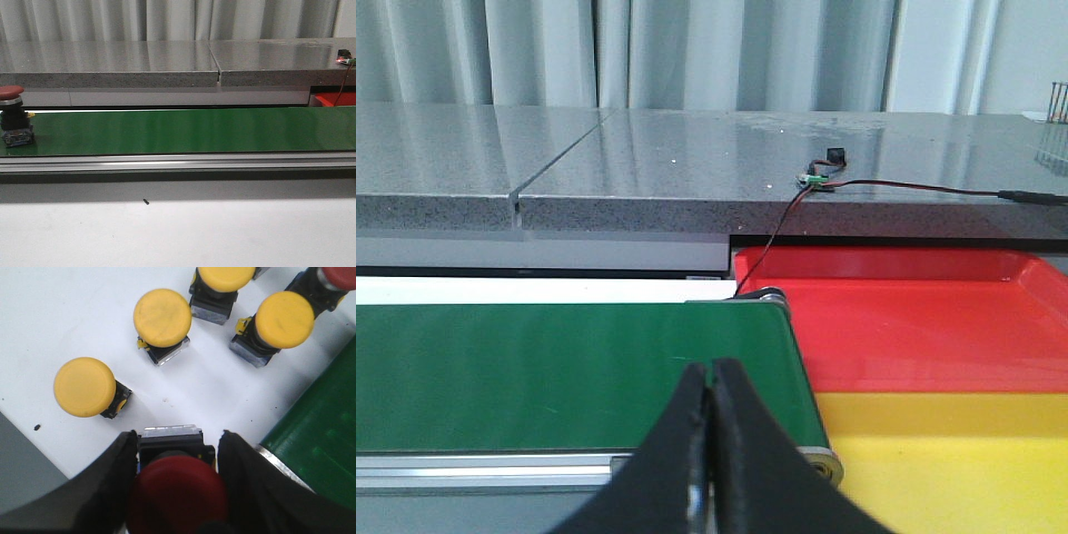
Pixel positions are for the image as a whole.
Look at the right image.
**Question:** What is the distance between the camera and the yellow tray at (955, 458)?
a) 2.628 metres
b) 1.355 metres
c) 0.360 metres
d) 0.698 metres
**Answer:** c

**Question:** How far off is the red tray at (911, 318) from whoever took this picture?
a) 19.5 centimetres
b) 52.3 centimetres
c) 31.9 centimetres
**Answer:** b

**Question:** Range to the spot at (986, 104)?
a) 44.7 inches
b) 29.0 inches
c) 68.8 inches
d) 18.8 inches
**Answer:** a

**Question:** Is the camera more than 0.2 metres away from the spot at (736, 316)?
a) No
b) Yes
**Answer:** b

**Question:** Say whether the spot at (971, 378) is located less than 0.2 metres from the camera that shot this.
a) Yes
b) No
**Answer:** b

